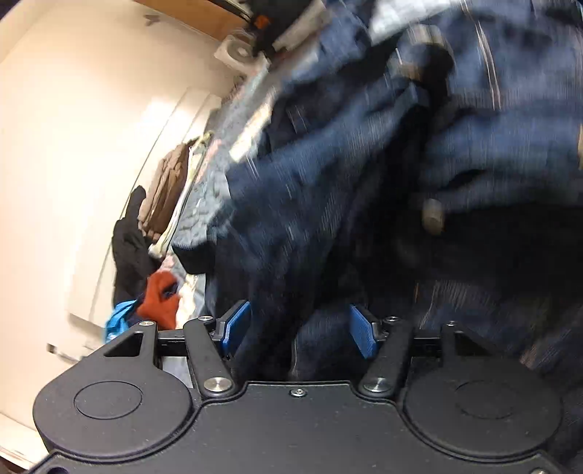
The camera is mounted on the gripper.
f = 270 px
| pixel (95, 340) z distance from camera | 1.29m |
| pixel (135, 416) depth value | 0.05m |
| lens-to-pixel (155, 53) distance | 1.49m |
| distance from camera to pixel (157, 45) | 1.49m |
